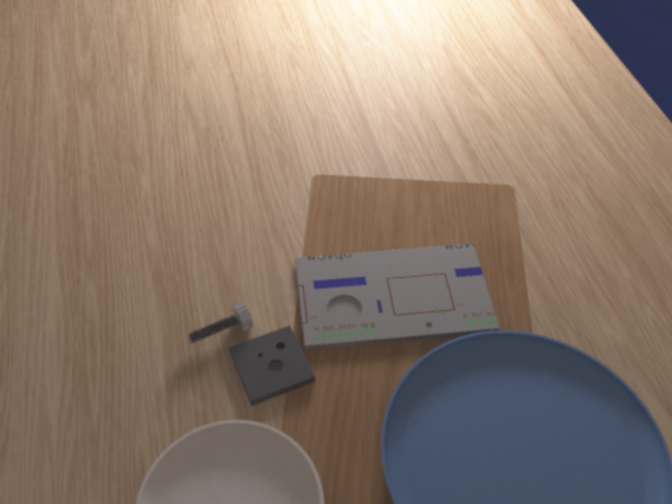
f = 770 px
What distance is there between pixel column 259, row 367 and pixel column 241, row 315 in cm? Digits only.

5.5

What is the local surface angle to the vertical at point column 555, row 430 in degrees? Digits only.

90

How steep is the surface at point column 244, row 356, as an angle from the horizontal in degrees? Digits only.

0

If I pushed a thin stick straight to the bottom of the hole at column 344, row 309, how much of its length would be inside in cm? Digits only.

0.3

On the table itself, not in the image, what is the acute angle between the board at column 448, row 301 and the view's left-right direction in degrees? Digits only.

7

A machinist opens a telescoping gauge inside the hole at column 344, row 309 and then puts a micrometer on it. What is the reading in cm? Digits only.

3.6

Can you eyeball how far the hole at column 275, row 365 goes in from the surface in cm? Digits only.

0.4

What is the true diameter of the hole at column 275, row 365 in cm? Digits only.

1.4

